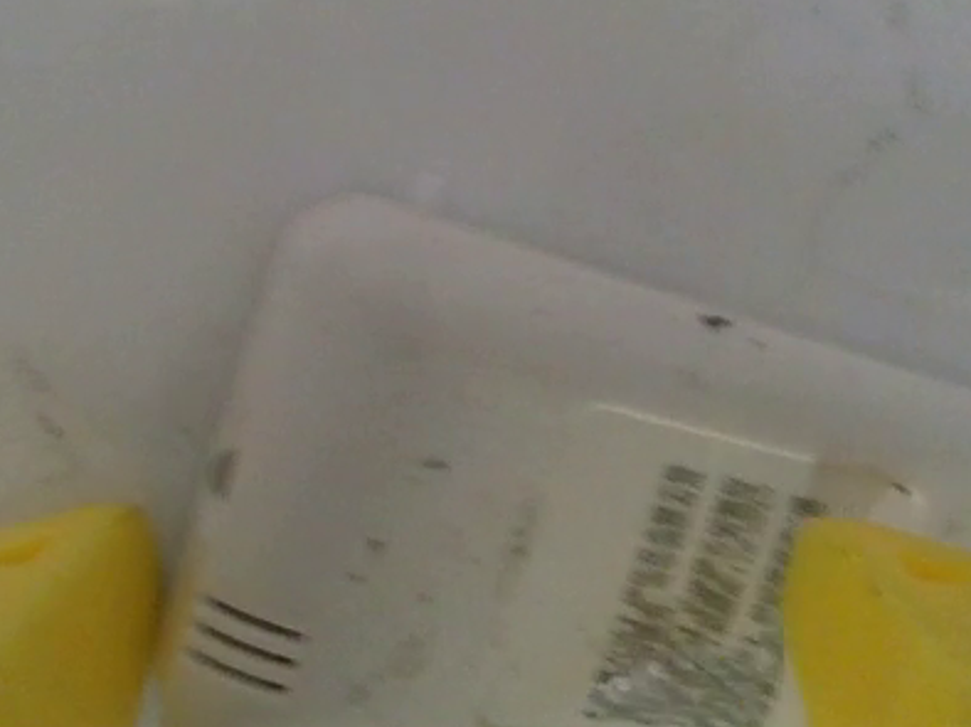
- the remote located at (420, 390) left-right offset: left 5 mm
